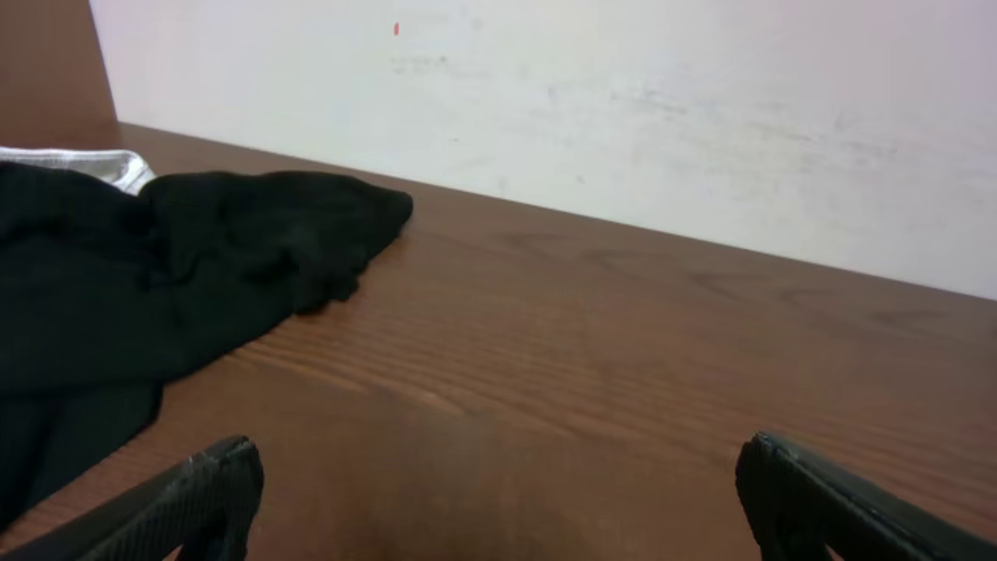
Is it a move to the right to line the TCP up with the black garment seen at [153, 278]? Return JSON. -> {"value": false}
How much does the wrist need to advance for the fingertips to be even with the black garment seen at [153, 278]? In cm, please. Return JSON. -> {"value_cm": 22.9}
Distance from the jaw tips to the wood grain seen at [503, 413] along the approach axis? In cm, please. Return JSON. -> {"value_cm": 18.7}
